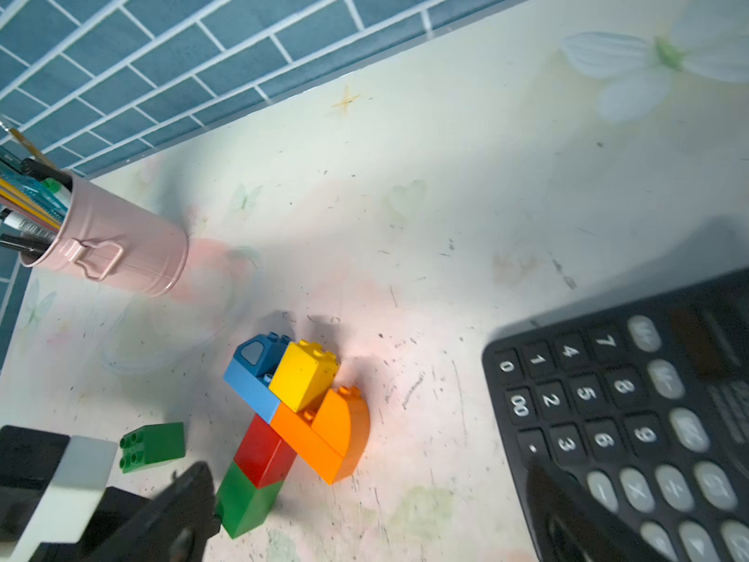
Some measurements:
The yellow brick at (308, 367) is placed, relative to the black calculator, to the left in this shot.
Toward the blue brick at (252, 63), the black calculator must move in the image in this vertical direction: up.
To place the yellow brick at (308, 367) at the green brick at (155, 443), the robot would have to move it horizontally to the left in the image.
To line up with the gripper, the blue brick at (252, 63) should be shifted sideways, as seen in the image, to the right.
the blue brick at (252, 63) is the destination; in depth from the camera, the black calculator goes farther
Relative to the blue brick at (252, 63), the yellow brick at (308, 367) in camera depth is closer.
